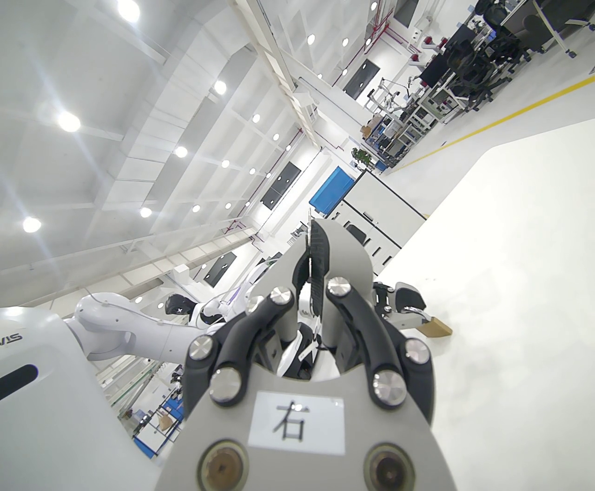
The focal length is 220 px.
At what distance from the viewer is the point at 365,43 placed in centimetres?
631.7

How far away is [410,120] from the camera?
564.5cm

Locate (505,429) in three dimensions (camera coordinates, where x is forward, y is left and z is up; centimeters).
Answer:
(17.4, -17.8, -17.7)

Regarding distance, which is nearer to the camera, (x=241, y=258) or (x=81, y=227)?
(x=81, y=227)

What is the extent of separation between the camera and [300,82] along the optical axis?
554.2 centimetres

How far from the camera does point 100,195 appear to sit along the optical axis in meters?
3.50

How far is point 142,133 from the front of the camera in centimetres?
327.2

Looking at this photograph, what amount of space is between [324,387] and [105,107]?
4.34 m

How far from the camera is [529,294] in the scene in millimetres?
242

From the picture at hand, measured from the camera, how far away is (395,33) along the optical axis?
242.02 inches

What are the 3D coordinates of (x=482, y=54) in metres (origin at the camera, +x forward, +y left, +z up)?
(3.371, -2.908, 2.876)

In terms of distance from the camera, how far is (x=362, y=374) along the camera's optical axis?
0.07 meters

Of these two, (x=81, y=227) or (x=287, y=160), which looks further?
(x=287, y=160)

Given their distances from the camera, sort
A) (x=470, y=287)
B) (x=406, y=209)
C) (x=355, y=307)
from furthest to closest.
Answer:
1. (x=406, y=209)
2. (x=470, y=287)
3. (x=355, y=307)

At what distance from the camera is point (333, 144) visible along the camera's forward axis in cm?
684.3

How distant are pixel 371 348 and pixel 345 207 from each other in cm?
229.2

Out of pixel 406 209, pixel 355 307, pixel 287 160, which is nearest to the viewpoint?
pixel 355 307

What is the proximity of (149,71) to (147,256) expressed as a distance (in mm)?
4096

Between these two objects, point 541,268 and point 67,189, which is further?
point 67,189

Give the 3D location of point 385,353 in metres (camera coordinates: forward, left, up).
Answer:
(0.075, -0.028, -0.042)

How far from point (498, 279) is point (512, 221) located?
112mm

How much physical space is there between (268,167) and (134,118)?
4124mm

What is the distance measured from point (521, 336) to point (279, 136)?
23.582 ft
